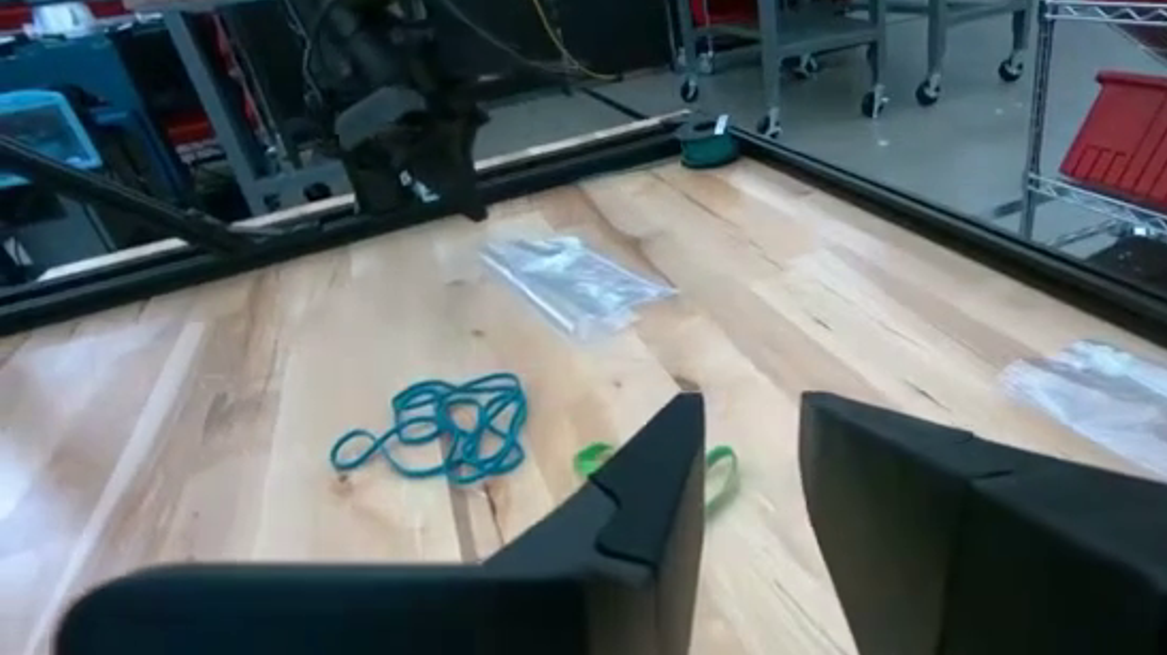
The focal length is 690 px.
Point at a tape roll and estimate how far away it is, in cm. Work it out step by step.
Location: (707, 139)
Edge pixels: (681, 141), (734, 141)
Size in the image = 734 - 681 = 53 px
Physical size ≈ 5.5 cm
Depth = focal length × physical size / size in the image = 690 × 5.5 / 53 = 71.6 cm
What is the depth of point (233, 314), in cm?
55.9
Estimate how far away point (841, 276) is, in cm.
47.2
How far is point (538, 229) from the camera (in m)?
0.630
